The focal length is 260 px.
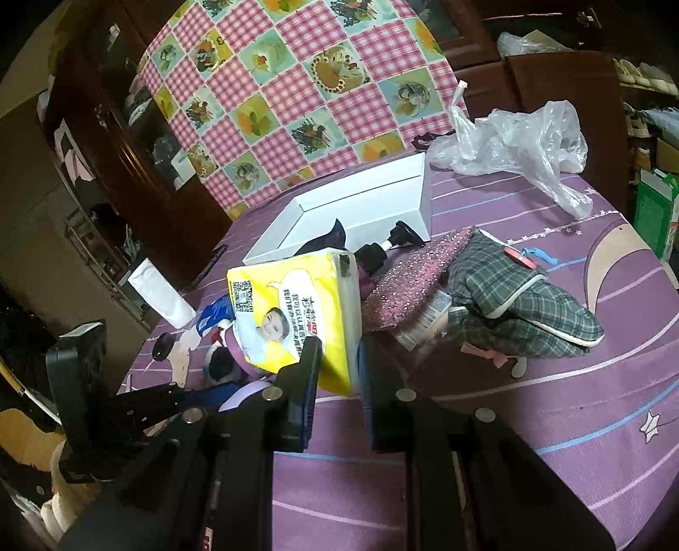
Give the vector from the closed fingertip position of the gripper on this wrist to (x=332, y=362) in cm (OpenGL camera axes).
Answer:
(-0.3, -0.1, 1.3)

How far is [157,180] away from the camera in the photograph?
79.0 centimetres

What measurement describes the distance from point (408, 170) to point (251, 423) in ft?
1.345

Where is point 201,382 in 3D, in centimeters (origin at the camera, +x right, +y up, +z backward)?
(-16.4, -12.6, -26.9)

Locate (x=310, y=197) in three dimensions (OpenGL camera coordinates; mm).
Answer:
(-49, 156, -479)

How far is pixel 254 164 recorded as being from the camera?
659 millimetres

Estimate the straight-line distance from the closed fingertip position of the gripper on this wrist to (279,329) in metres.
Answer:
0.035

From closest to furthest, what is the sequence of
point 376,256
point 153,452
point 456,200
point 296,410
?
point 153,452
point 296,410
point 376,256
point 456,200

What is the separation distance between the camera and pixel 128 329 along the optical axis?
6.989 ft

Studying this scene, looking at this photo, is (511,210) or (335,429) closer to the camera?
(335,429)

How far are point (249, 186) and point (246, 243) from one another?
0.245 m

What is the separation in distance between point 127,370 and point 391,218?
3.049 metres

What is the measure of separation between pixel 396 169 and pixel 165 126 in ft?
2.768

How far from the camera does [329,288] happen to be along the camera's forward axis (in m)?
0.108

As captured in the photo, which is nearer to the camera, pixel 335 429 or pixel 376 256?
pixel 335 429

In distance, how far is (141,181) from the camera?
79.3 centimetres

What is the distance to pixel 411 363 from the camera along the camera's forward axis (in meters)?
0.169

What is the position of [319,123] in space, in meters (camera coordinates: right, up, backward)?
(-0.041, 0.373, -0.544)

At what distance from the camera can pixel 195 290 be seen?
531mm

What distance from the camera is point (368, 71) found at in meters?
0.424

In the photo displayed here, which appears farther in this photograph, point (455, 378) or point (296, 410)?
point (455, 378)

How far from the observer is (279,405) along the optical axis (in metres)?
0.074

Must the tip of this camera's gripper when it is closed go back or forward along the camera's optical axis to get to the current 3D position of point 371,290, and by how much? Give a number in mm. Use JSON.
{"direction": "forward", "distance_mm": 56}

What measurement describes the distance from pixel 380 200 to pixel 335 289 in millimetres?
312

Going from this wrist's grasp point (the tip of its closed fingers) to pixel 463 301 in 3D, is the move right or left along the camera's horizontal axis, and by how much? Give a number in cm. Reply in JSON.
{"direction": "right", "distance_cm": 7.1}

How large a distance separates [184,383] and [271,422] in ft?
0.976

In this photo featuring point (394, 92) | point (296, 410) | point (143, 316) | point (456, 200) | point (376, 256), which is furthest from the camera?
point (143, 316)
